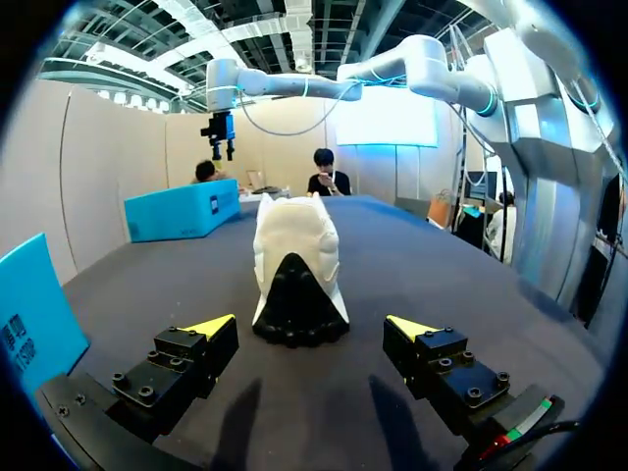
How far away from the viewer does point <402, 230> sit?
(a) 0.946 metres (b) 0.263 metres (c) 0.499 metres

c

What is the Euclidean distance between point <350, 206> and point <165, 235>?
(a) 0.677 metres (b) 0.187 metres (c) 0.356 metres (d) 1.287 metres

a

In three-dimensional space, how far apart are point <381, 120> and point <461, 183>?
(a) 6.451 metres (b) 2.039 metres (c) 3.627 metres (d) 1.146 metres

d

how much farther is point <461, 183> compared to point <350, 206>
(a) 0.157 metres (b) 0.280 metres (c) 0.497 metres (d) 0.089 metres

a

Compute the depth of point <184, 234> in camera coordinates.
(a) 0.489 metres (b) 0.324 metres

a

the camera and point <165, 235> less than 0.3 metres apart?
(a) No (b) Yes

a

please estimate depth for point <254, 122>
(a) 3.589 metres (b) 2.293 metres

b

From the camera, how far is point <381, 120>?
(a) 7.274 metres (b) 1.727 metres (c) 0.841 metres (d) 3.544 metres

b

